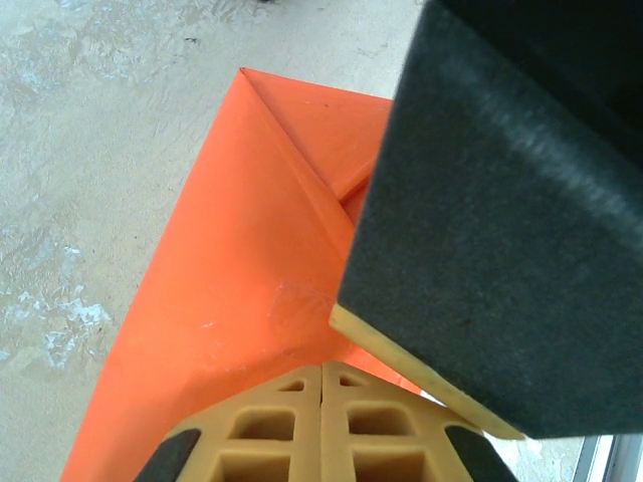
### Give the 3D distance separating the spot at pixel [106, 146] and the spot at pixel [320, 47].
Looks like 18.0 centimeters.

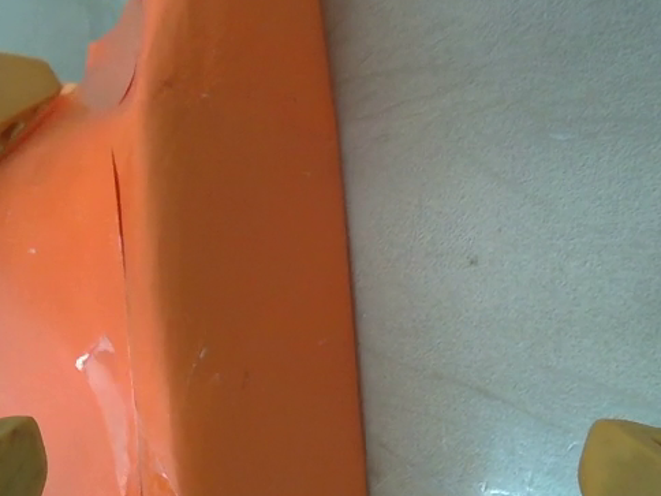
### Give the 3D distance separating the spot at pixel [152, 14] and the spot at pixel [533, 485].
Looks like 15.5 centimeters.

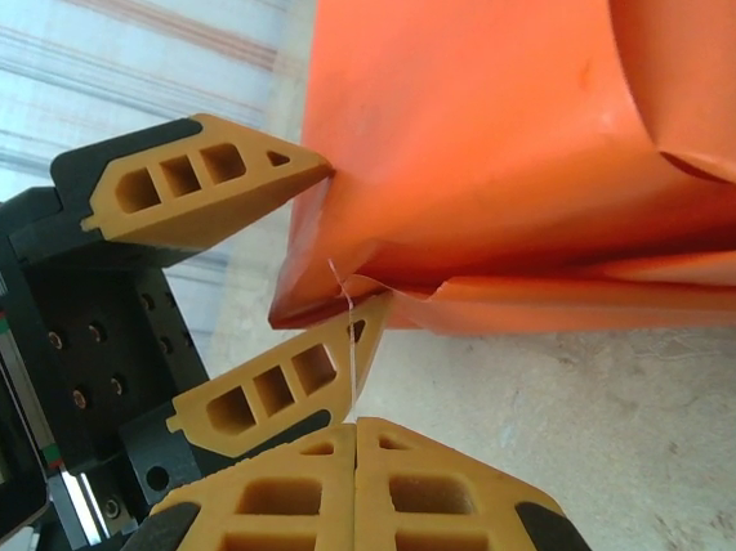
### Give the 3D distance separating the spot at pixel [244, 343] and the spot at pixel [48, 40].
Looks like 44.6 centimeters.

